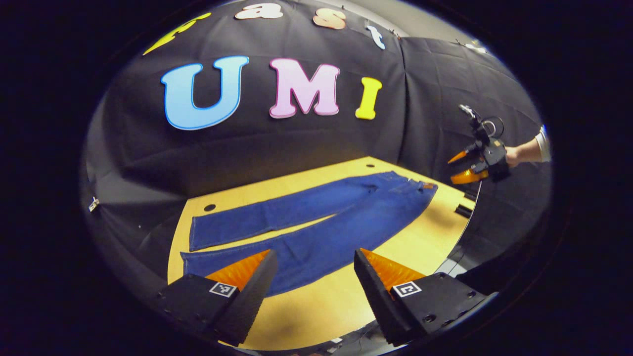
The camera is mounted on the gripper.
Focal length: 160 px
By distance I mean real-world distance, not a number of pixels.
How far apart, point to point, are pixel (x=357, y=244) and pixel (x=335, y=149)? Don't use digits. Twenty-four inches
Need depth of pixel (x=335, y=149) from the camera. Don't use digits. Thirty-three inches
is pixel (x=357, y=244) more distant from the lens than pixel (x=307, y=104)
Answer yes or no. No
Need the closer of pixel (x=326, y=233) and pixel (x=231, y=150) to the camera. Pixel (x=326, y=233)
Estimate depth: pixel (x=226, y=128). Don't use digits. Nineteen inches
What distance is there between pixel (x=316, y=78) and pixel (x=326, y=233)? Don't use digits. Twenty-seven inches
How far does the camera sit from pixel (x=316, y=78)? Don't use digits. Twenty-two inches
